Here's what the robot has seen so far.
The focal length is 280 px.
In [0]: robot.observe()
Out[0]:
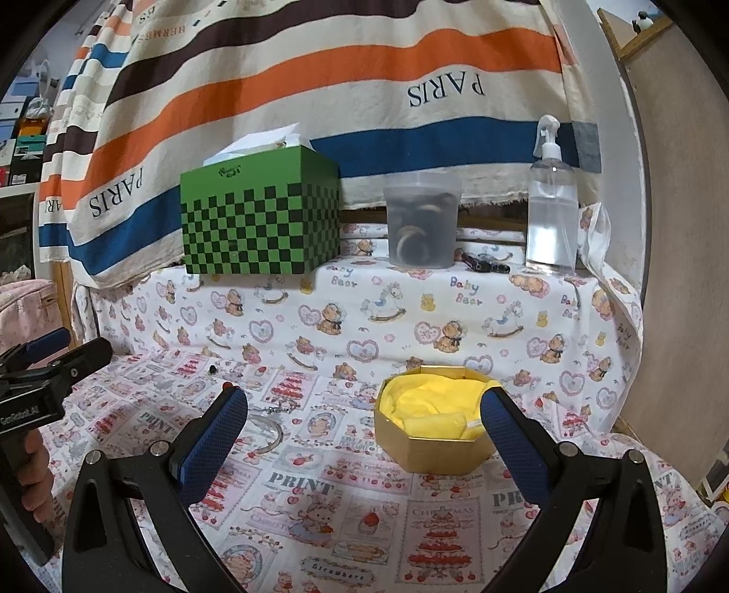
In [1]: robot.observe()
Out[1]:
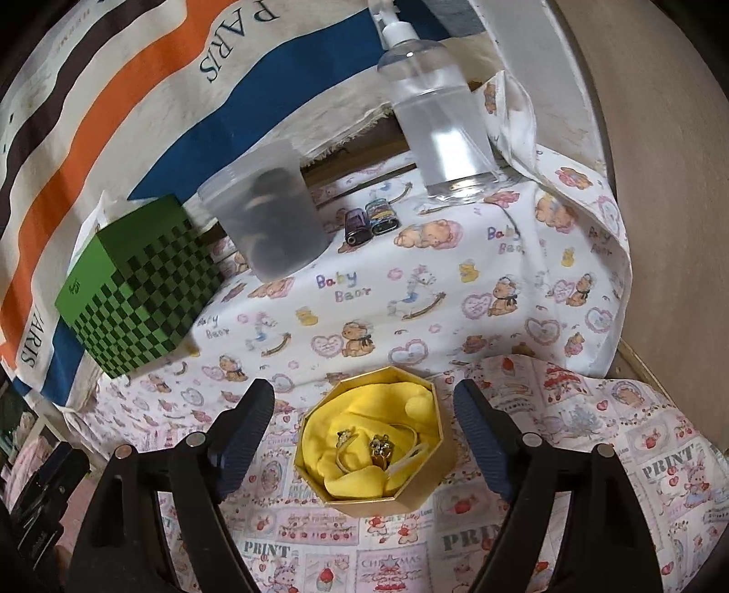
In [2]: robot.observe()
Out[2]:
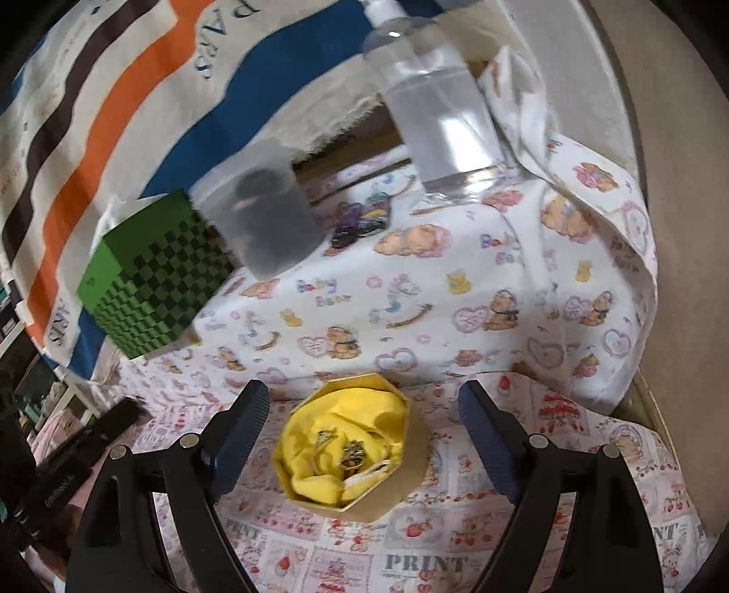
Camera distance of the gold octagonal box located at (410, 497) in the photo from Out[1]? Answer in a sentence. Relative to the camera, the gold octagonal box located at (410, 497) in the photo from Out[1] sits at a depth of 15.2 cm.
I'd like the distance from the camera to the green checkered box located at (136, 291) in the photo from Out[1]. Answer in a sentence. The estimated depth of the green checkered box located at (136, 291) in the photo from Out[1] from the camera is 18.5 cm.
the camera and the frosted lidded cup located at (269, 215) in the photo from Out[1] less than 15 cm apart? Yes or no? No
